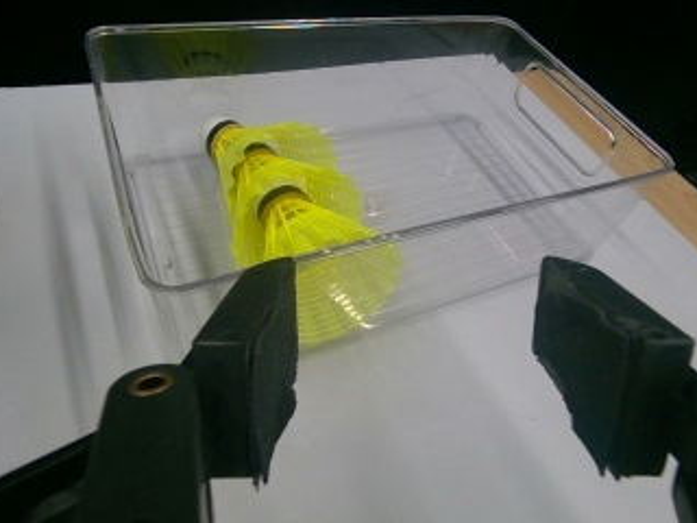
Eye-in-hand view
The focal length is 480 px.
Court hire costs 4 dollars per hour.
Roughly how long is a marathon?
About 42 kilometres
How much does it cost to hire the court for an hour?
It costs 4 dollars per hour.
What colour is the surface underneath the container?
Mostly white
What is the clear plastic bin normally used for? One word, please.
Storage
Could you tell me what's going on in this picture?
A gripper with two dark jaws is positioned in front of a clear plastic bin holding a few yellow shuttlecocks on a white surface.
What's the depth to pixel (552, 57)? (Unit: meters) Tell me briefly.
0.292 metres or so.
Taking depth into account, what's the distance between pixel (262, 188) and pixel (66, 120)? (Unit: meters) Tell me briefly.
Approximately 0.163 metres.
